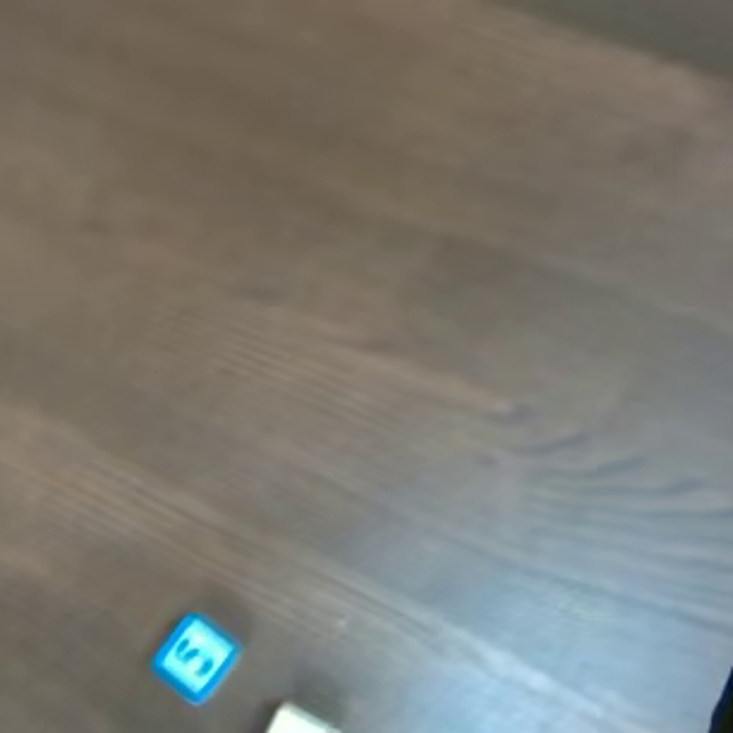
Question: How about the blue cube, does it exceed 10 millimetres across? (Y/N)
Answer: Y

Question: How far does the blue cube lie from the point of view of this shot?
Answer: Looks like 357 millimetres.

